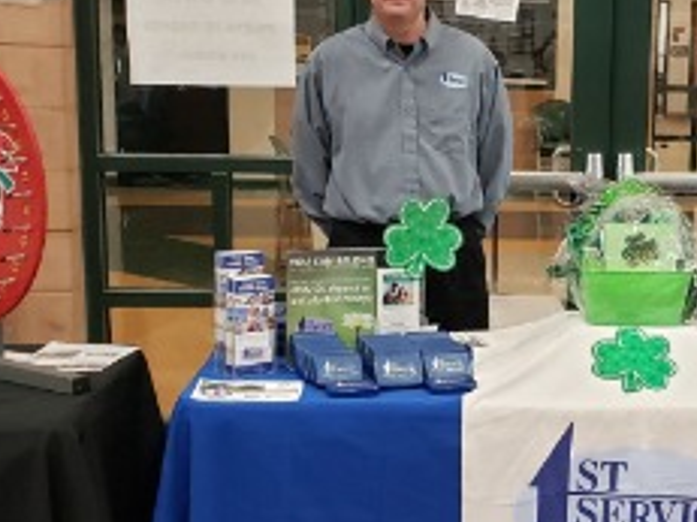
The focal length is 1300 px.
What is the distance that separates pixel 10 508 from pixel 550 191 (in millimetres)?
2458

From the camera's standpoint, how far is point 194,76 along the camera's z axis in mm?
4239

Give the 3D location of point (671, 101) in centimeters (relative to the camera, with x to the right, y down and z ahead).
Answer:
(108, -54, 428)

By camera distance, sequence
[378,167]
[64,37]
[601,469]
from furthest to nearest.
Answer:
[64,37] > [378,167] > [601,469]

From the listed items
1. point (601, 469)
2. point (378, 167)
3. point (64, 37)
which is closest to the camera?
point (601, 469)

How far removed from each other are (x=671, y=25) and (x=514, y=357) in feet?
7.32

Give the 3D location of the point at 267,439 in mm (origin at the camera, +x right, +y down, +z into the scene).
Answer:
(-132, 294, 2178)

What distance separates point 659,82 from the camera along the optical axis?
14.0 feet

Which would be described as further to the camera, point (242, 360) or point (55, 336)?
point (55, 336)

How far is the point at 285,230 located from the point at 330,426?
2.35 m

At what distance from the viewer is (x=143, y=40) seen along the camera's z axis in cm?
425

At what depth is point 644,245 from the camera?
2366mm

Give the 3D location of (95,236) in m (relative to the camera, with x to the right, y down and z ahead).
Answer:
(-0.80, -0.07, 4.37)

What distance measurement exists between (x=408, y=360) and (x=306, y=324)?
0.25 meters

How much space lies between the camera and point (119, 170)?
4347 mm

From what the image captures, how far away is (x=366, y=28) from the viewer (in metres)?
3.11

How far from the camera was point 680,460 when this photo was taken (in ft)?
6.95

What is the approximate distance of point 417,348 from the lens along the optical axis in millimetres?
2302

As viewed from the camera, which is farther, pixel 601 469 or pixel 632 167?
pixel 632 167

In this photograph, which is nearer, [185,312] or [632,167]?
[632,167]

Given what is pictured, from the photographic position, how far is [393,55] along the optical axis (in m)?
3.07

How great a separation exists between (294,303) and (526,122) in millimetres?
2013

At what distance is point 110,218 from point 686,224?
243 cm
